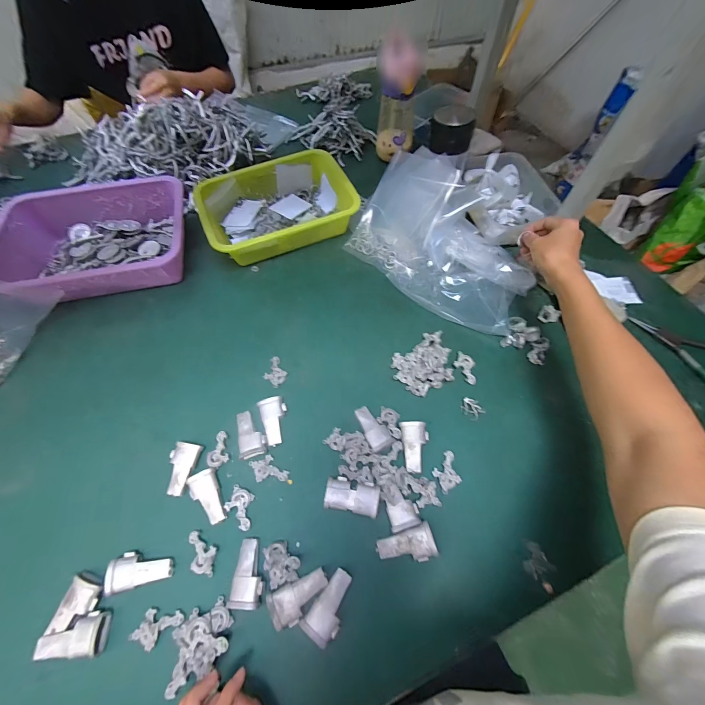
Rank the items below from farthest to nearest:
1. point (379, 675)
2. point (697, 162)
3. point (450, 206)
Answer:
point (697, 162) → point (450, 206) → point (379, 675)

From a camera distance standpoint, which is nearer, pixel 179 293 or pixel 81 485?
pixel 81 485

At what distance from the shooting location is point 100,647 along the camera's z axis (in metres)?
0.32

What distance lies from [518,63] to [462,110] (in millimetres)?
2064

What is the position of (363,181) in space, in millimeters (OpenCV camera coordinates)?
(25, -384, 699)

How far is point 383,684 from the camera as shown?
304mm

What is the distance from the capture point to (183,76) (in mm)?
774

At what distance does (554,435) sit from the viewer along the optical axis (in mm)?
405

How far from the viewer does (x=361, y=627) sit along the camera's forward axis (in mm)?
330

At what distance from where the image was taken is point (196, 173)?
0.62 m

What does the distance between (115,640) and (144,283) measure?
48.5 cm

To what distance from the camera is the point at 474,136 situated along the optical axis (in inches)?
26.33

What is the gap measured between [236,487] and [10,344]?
0.43 m

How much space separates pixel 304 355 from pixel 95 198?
56.9cm

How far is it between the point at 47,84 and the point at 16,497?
0.99 m

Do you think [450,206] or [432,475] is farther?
[450,206]

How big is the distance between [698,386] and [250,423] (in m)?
0.64

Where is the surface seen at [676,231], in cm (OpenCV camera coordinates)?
(114.1, -42.5, 109.6)

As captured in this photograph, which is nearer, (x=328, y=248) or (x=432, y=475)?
(x=432, y=475)

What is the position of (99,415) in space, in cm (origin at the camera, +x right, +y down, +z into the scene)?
(-36.1, 9.0, 44.4)

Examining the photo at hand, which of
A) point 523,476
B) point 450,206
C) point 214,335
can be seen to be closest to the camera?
point 523,476

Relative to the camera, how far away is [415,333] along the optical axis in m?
0.50

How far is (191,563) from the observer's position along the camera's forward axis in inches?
14.03
